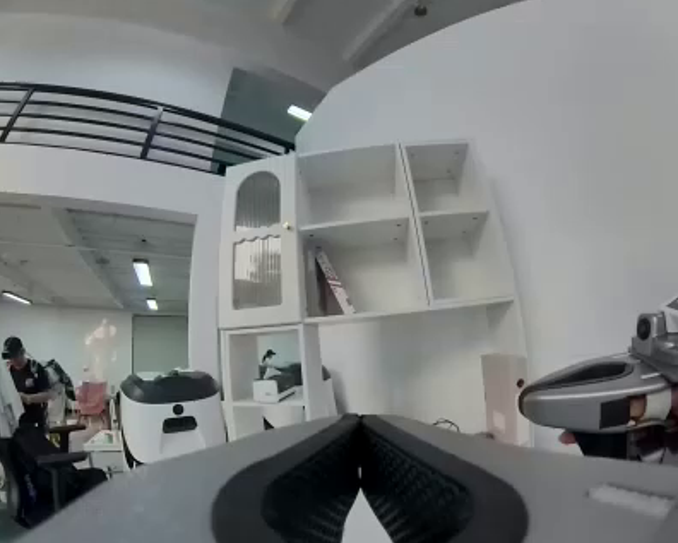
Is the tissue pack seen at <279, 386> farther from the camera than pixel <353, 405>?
No
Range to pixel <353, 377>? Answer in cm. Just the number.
163
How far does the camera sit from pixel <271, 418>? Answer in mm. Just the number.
1367
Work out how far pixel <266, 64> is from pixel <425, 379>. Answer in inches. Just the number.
170
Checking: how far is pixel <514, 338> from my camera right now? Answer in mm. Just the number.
730
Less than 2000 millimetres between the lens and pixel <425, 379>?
Yes
